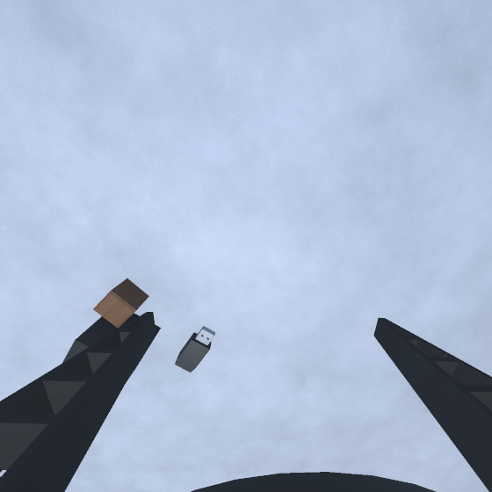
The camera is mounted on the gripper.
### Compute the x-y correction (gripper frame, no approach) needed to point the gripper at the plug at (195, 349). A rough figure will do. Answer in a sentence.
To center the plug at (195, 349) on the tool axis, the gripper moves 51 mm to the left and 68 mm down.

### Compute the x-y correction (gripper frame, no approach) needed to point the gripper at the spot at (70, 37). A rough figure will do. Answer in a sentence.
To center the spot at (70, 37) on the tool axis, the gripper moves 112 mm to the left and 145 mm up.

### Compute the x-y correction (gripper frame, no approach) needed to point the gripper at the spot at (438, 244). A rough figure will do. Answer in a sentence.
To center the spot at (438, 244) on the tool axis, the gripper moves 135 mm to the right and 19 mm up.

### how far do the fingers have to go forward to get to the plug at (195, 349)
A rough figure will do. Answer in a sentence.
The axial distance from the jaws to the plug at (195, 349) is 54 mm.

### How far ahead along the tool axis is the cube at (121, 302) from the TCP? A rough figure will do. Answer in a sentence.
Depth-wise, along the approach, the cube at (121, 302) lies in front of the fingers by 43 mm.

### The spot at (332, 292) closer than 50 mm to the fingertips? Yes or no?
no

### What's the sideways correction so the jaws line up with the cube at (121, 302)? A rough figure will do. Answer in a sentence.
The horizontal offset in the image from the tool tip to the cube at (121, 302) is 96 mm to the left.

